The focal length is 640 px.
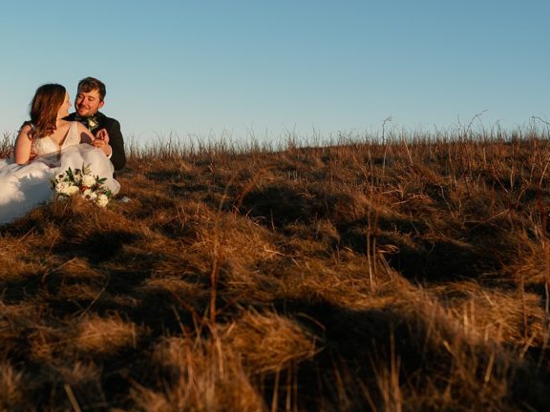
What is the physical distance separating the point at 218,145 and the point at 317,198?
631cm

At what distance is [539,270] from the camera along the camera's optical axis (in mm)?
3897

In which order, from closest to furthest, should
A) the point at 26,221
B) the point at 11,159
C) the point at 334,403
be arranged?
1. the point at 334,403
2. the point at 26,221
3. the point at 11,159

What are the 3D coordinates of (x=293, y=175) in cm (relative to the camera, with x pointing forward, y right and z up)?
(781, 22, 37)

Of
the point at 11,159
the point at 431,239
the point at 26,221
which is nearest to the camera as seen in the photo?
the point at 431,239

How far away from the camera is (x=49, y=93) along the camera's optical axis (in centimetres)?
695

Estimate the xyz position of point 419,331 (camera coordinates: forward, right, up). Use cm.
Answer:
(271, 61, -53)

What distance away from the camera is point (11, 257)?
4569mm

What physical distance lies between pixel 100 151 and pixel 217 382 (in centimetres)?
514

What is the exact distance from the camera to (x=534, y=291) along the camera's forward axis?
3743 millimetres

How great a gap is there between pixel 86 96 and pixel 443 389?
602 centimetres

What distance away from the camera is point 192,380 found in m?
2.29

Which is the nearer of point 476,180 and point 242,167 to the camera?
point 476,180

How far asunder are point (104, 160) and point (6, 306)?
3.70 m

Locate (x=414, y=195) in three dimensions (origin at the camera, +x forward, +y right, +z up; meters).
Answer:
(5.92, 1.28, 0.10)

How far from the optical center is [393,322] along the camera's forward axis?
9.43 ft

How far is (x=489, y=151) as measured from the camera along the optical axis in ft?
28.7

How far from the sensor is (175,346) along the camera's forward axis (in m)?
2.62

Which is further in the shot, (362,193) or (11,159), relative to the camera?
(11,159)

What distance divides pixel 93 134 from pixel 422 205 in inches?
164

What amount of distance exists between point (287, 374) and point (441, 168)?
5455mm

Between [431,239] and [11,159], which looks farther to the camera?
[11,159]

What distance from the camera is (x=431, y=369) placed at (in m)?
2.53
